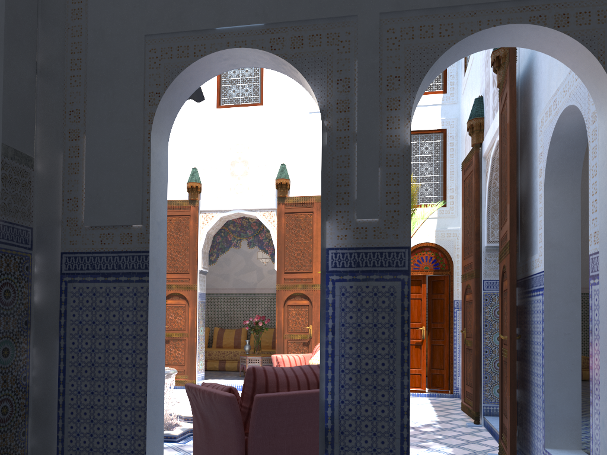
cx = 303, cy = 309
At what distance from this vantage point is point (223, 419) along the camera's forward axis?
2.72 metres

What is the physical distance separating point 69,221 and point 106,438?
3.00ft

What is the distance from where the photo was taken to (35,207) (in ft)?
7.27

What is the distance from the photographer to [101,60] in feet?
7.08

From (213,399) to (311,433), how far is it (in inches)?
22.0

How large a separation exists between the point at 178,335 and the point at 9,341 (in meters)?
4.86

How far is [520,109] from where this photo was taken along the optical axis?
10.8 ft

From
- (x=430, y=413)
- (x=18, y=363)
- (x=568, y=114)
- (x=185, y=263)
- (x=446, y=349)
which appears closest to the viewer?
(x=18, y=363)

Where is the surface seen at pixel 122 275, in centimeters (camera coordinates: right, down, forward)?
(-74, -14, 212)

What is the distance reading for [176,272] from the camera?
22.7ft

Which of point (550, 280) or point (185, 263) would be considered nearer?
point (550, 280)

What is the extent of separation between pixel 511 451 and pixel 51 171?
2.77 metres

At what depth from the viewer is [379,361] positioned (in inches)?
76.1

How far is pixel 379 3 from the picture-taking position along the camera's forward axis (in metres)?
1.96

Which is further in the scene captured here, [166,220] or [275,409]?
[275,409]

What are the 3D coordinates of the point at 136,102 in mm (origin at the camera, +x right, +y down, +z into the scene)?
(-685, -849, 2125)

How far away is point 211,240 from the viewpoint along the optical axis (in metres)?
7.19

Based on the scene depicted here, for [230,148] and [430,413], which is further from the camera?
[230,148]

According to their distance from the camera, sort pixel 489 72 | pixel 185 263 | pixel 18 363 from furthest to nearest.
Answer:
pixel 185 263 → pixel 489 72 → pixel 18 363

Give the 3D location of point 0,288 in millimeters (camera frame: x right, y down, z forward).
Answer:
(-1180, -81, 2024)

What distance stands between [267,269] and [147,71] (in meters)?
7.04

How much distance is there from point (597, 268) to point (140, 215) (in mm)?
1815

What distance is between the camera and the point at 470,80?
18.1 ft
